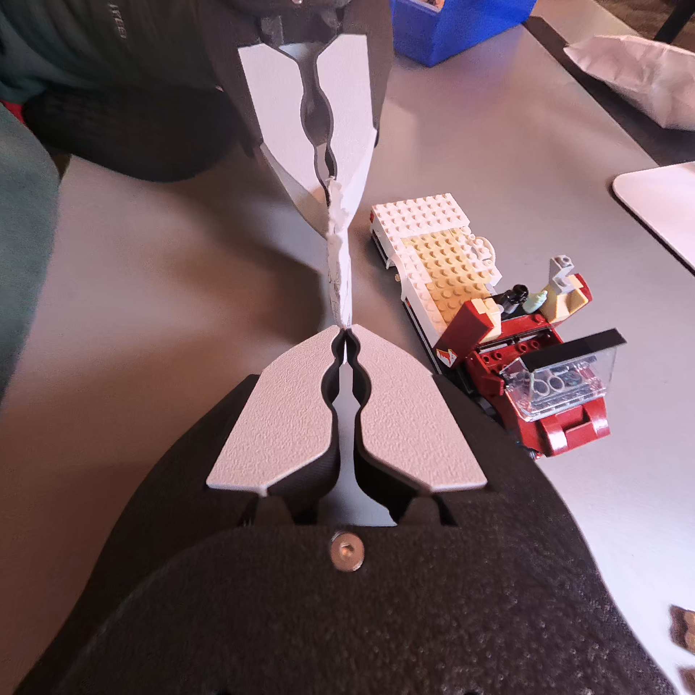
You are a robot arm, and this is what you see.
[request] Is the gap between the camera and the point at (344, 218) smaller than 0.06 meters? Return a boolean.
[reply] false
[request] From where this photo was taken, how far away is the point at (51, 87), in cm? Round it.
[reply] 25
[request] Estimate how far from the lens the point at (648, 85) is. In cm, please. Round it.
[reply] 32
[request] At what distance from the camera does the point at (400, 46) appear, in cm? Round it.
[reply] 36
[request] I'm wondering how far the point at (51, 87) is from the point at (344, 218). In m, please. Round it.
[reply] 0.33
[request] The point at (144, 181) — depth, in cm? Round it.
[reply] 24
